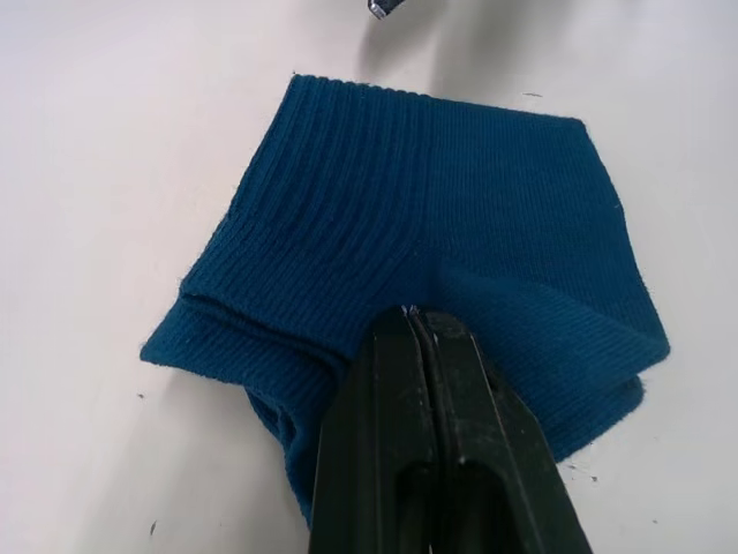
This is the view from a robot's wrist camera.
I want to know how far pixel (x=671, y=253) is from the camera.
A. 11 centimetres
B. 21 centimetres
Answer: A. 11 centimetres
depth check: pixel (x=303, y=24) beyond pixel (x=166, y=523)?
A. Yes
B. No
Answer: A. Yes
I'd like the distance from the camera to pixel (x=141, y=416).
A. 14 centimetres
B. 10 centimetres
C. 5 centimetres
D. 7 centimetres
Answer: B. 10 centimetres
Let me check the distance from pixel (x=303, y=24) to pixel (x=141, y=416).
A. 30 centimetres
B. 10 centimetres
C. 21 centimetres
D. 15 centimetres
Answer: D. 15 centimetres
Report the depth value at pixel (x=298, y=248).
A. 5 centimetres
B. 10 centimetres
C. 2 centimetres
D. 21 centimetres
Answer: B. 10 centimetres
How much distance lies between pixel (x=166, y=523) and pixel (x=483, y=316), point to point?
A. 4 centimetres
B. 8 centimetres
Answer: B. 8 centimetres
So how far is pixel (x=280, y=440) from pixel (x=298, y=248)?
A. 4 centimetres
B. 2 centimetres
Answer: A. 4 centimetres
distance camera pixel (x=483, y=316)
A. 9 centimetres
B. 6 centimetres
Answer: A. 9 centimetres
